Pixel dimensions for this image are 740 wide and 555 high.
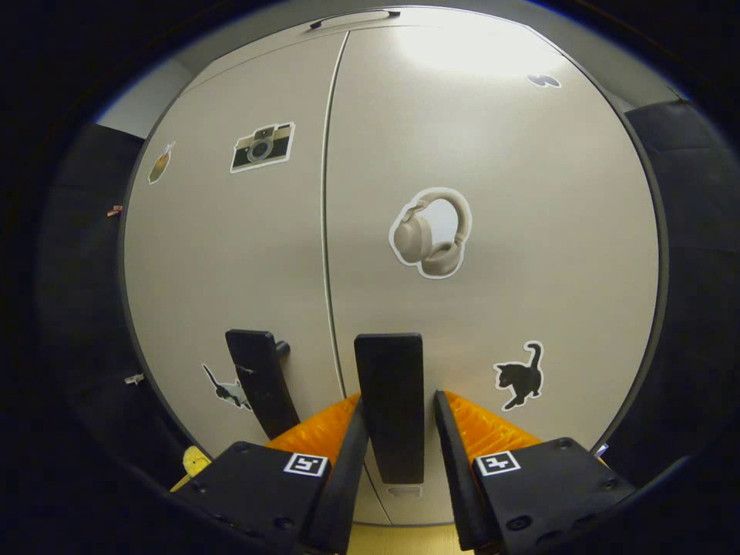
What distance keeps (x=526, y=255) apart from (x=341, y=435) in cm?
14.2

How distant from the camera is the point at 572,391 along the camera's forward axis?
0.392 ft

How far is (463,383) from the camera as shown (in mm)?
132

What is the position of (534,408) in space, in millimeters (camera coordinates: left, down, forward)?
(-117, 110, 126)

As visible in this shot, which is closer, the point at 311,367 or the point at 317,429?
the point at 317,429

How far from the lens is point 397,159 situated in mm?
125

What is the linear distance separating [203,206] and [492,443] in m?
0.234

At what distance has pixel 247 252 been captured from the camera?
0.145m

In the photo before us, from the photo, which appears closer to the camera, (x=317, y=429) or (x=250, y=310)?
(x=317, y=429)

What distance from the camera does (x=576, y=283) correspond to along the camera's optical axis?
0.114 m

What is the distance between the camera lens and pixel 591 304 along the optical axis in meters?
0.113

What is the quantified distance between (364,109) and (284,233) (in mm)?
104

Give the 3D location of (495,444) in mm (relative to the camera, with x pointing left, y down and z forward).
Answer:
(-45, 73, 64)

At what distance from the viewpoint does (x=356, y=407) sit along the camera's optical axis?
0.116m

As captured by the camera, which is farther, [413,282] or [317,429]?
[413,282]

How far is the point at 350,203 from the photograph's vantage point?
0.132 meters

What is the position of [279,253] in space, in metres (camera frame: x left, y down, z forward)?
(0.055, -0.016, 0.141)

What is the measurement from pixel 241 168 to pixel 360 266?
119 mm

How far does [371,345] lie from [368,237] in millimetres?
65

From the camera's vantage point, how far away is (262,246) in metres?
0.143

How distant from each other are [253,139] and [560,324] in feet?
0.832
